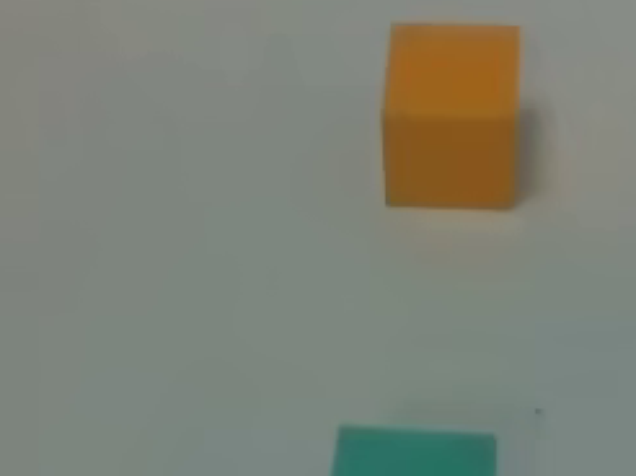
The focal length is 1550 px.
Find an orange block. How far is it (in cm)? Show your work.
Location: (453, 76)
Edges: (448, 204), (453, 26)
Size in pixels = √((453 - 448)² + (204 - 26)²) = 178 px
Physical size ≈ 5.3 cm
Distance = focal length · physical size / size in pixels = 1550 · 5.3 / 178 = 46.2 cm
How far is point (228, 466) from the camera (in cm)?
43.0
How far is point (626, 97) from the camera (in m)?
0.52
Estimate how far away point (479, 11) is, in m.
0.55
